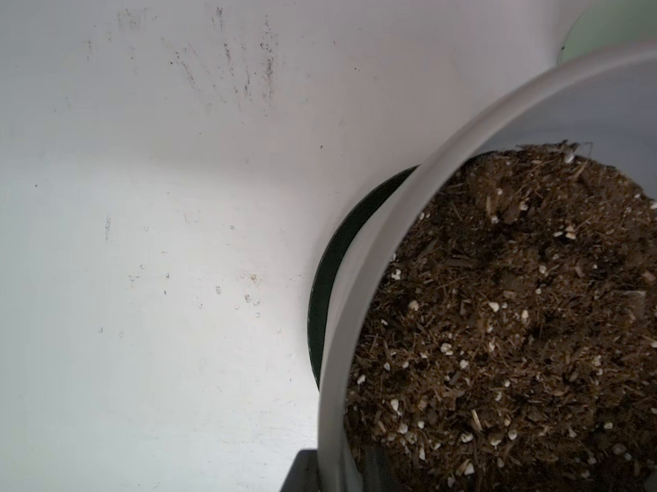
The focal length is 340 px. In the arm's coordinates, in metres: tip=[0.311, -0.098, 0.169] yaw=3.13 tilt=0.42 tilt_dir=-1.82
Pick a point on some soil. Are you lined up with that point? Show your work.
Soil: at (526, 382)
Going straight down, the gripper lands at: (345, 465)
Error right in the picture ≈ 0.080 m
Error up in the picture ≈ 0.005 m
Picture right, in the arm's axes = (cos(yaw), sin(yaw)) = (cos(3.13), sin(3.13)) = (-1.000, 0.012)
Picture up, in the arm's axes = (-sin(yaw), cos(yaw)) = (-0.012, -1.000)
Move = error right * picture right + error up * picture up = 0.080 * (-1.000, 0.012) + 0.005 * (-0.012, -1.000) = (-0.080, -0.004) m
Target = tip + move = (0.311, -0.098) + (-0.080, -0.004) = (0.231, -0.102) m
Distance to move = sqrt((-0.080)^2 + (-0.004)^2) = 0.080 m
Lined up (within 0.02 m)? 0.080 >= 0.02, so no
